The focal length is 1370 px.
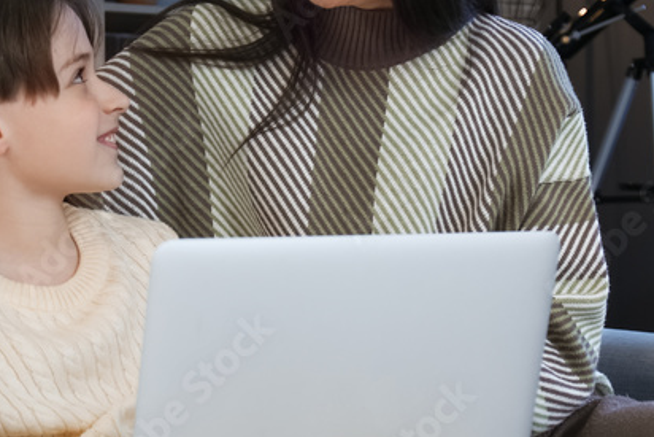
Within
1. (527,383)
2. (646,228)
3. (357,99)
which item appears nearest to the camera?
(527,383)

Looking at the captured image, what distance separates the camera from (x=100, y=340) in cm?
119

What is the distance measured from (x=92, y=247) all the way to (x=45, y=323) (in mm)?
123

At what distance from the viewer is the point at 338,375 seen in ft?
2.88

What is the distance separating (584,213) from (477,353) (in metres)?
0.60

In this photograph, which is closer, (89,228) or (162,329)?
(162,329)

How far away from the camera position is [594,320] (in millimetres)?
1472

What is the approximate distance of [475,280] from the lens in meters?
0.93

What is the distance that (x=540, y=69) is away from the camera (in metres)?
1.55

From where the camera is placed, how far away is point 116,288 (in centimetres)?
125

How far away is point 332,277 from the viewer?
0.86 meters

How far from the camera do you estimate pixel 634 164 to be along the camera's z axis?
4144 millimetres

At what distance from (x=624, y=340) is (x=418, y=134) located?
393 mm

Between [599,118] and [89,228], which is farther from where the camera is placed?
[599,118]

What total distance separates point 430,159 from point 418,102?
0.23 ft

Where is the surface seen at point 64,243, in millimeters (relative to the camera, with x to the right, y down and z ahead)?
(-248, 24, 1284)

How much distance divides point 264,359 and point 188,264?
9 centimetres

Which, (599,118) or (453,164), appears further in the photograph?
(599,118)

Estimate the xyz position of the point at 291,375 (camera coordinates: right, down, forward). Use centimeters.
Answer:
(-2, 10, 86)

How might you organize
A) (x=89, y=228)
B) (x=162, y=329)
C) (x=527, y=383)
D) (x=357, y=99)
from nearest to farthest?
(x=162, y=329), (x=527, y=383), (x=89, y=228), (x=357, y=99)

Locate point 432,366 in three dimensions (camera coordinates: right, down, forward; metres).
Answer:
(0.07, 0.10, 0.93)

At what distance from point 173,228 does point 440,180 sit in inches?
11.8

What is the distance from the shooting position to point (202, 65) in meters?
1.57
